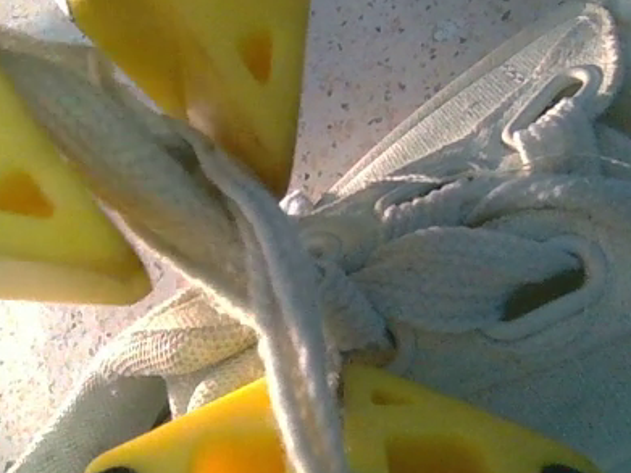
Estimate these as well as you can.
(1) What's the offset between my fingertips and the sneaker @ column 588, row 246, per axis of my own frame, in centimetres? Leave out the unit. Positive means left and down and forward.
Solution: [-4.1, -1.5, 1.9]
